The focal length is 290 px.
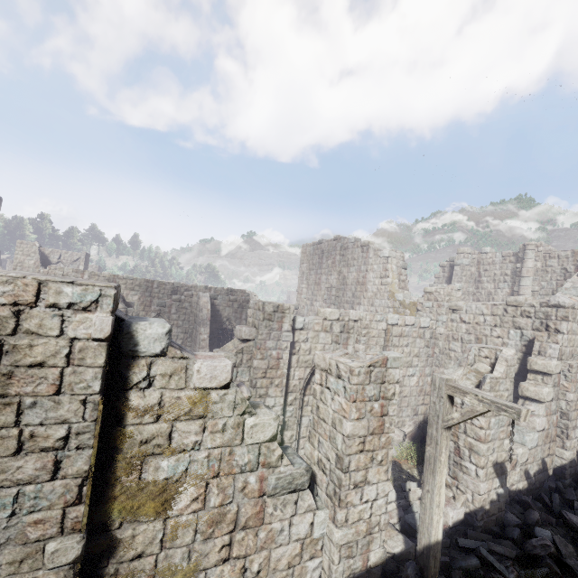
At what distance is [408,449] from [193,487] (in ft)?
38.5

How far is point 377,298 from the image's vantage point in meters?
19.3

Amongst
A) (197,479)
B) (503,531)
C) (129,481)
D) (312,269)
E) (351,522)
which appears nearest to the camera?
(129,481)

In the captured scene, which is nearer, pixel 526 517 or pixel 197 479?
pixel 197 479

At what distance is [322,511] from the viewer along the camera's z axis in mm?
5625

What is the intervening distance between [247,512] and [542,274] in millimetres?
23169

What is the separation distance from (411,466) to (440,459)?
785 centimetres

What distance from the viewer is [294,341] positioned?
1102 centimetres

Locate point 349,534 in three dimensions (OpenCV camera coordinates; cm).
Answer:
(116, 466, 549)

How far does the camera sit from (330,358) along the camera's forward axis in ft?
20.4

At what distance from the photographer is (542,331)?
11.3 metres

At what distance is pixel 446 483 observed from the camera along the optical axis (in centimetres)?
829

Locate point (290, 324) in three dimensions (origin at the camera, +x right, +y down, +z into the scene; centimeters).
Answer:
(5, 130, 1052)

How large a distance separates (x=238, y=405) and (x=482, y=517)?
25.2ft

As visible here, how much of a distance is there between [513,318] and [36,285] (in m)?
15.3

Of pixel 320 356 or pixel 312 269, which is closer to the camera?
pixel 320 356

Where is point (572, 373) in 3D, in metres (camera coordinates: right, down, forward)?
(9.96, 2.97, 10.16)

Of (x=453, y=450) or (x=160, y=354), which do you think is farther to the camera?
(x=453, y=450)

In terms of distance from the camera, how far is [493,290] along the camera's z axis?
21.8 m

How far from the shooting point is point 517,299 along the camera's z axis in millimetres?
12109

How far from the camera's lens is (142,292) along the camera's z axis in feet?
81.2

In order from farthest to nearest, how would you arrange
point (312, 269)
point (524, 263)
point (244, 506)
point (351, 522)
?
point (312, 269), point (524, 263), point (351, 522), point (244, 506)

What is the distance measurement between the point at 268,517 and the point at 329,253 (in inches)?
843
